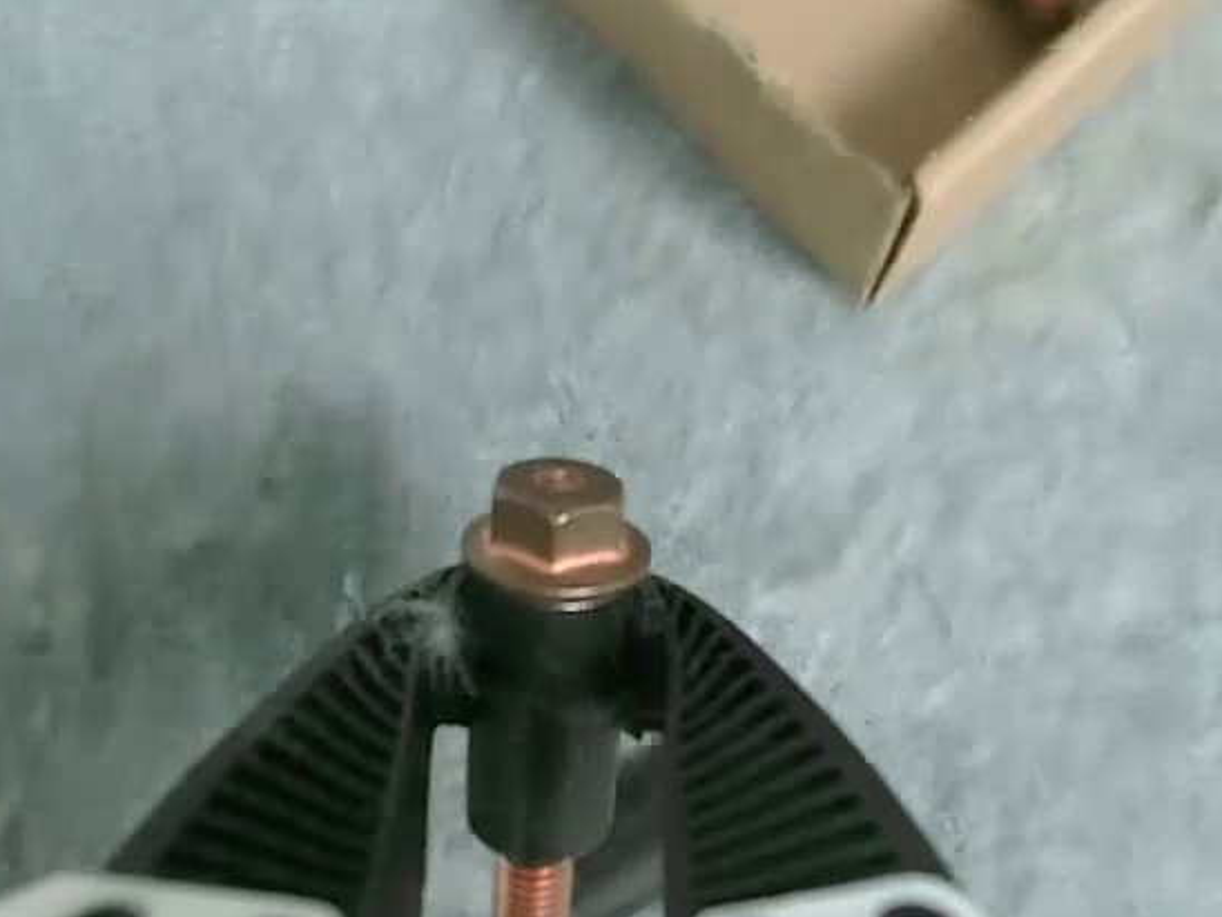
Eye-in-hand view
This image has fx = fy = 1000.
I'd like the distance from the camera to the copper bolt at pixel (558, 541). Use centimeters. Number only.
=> 10.5
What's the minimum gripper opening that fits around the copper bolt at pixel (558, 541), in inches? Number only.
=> 0.7
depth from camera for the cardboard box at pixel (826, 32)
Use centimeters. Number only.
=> 22.4
